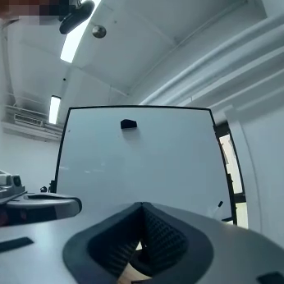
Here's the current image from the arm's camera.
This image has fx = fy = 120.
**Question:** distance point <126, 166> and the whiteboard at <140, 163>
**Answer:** approx. 9.3 cm

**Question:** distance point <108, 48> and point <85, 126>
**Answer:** approx. 182.4 cm

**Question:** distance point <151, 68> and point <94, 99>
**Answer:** approx. 164.7 cm

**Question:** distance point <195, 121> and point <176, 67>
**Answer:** approx. 127.3 cm

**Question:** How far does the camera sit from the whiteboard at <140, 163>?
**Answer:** approx. 80.2 cm

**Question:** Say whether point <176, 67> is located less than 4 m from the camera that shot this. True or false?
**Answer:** true

